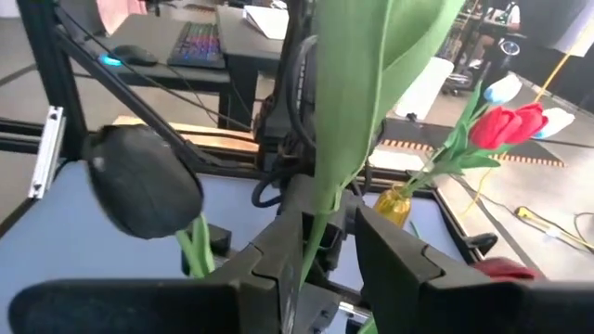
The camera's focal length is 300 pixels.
How far should the jaws open to grab the flower at (x=502, y=91)?
Answer: 33 mm
Compute the real length of the flower at (x=502, y=91).
Answer: 57 mm
Estimate the distance from the camera to the flower at (x=502, y=91).
Answer: 434 mm
What depth would a depth sensor at the camera report for the vase?
Answer: 489 mm
